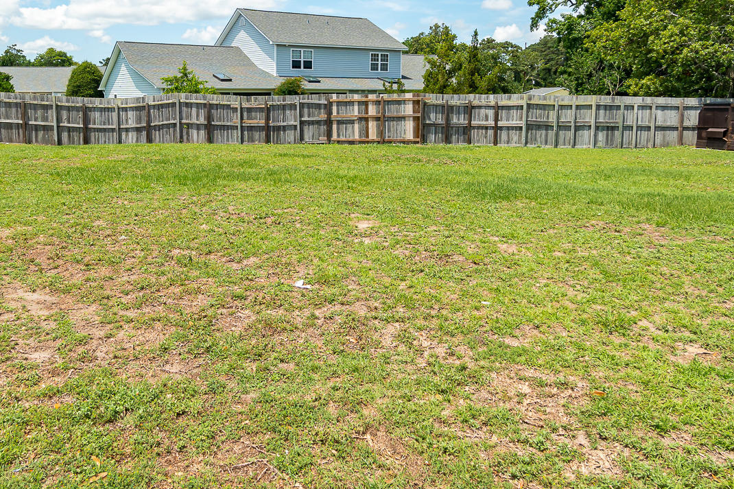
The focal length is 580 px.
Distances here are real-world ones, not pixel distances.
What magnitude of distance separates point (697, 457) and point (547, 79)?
189 ft

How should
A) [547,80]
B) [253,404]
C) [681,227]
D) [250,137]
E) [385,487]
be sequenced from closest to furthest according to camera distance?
[385,487], [253,404], [681,227], [250,137], [547,80]

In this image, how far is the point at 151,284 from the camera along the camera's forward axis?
5.08 m

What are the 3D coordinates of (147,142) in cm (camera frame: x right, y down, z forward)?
(-807, -377, 2020)

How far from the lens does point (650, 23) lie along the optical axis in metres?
24.2

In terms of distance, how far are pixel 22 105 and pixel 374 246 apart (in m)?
19.5

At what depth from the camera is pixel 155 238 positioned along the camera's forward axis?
6445 mm

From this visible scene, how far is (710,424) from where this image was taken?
356cm

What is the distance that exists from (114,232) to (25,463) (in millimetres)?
4233

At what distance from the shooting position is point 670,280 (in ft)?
18.9

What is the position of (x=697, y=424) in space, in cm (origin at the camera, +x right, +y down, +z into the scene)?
(180, 96, 356)

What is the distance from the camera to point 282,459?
303 centimetres

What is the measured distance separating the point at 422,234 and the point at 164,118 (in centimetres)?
1575

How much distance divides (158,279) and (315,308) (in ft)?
5.10

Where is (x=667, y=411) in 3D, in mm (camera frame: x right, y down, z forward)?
(1677, 913, 3642)

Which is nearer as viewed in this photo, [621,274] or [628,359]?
[628,359]

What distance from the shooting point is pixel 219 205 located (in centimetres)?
816

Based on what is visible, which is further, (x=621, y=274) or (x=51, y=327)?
(x=621, y=274)

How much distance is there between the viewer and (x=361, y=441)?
3210 millimetres

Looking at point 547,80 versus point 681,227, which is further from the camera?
point 547,80

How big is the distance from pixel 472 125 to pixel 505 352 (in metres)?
18.0

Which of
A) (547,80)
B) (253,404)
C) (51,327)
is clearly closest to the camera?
(253,404)

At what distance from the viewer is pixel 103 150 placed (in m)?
16.0
